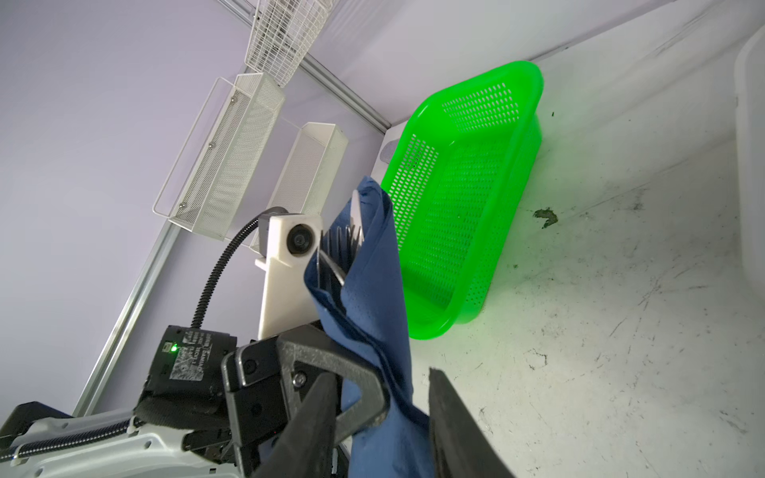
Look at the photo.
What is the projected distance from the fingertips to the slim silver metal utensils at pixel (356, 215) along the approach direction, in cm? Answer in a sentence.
The forward offset of the slim silver metal utensils at pixel (356, 215) from the gripper's fingertips along the tool axis is 7.0 centimeters.

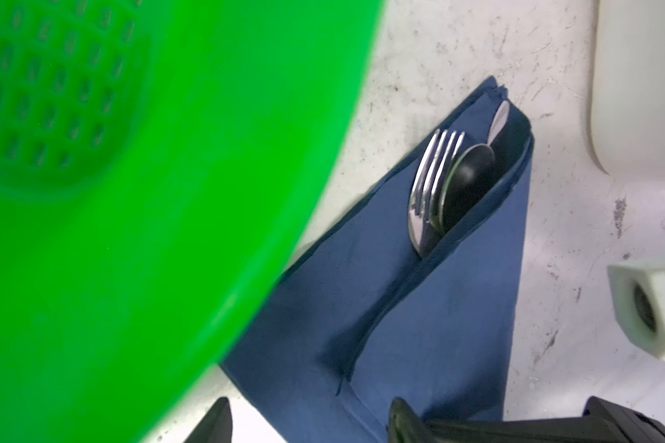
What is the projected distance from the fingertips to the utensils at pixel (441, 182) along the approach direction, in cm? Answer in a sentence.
The forward offset of the utensils at pixel (441, 182) from the gripper's fingertips along the tool axis is 8.8 centimeters.

